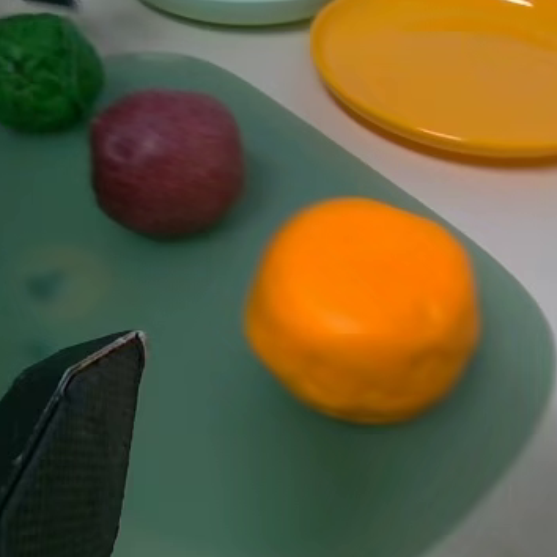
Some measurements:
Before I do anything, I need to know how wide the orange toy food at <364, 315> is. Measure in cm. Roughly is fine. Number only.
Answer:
7
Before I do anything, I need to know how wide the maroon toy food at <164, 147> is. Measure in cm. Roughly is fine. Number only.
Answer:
6
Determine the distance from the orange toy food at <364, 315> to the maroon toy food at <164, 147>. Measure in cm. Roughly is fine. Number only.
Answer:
11
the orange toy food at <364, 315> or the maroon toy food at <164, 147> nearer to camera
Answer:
orange toy food
